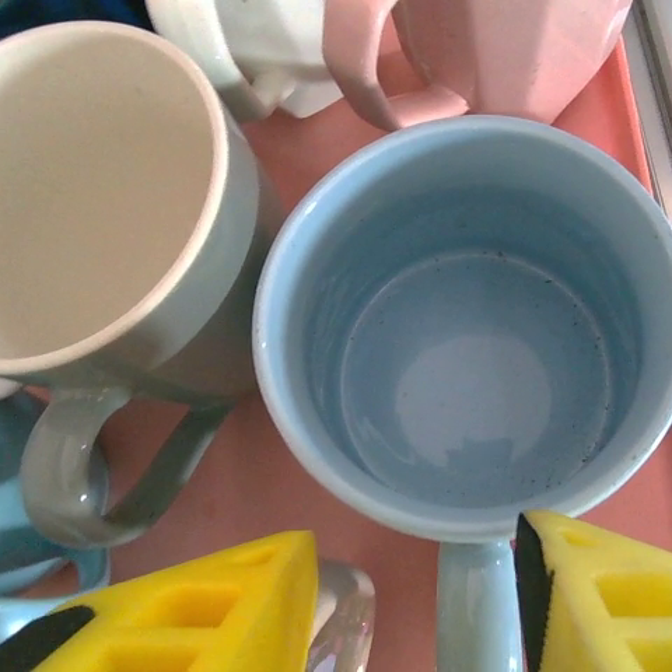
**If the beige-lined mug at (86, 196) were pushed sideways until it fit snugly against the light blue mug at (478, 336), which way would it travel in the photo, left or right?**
right

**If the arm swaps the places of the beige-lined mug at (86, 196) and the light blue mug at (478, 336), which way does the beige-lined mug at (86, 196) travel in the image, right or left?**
right

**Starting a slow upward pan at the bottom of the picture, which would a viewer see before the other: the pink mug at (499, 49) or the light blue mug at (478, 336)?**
the light blue mug

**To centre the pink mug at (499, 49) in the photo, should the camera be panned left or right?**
right

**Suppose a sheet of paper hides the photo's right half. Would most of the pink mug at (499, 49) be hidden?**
yes

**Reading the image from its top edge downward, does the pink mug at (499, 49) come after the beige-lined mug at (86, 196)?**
no

